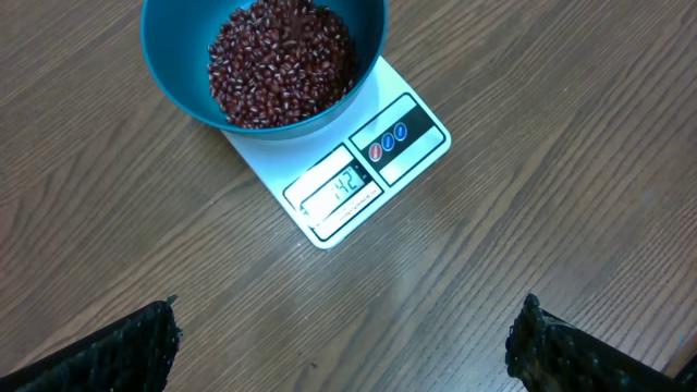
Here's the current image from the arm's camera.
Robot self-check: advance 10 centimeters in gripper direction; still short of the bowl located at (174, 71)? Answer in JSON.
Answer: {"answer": true}
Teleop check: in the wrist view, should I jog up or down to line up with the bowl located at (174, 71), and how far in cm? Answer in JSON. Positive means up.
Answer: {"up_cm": 4.2}
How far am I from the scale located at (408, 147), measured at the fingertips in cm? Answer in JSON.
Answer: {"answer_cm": 23.0}
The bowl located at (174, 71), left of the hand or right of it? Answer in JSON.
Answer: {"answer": "left"}
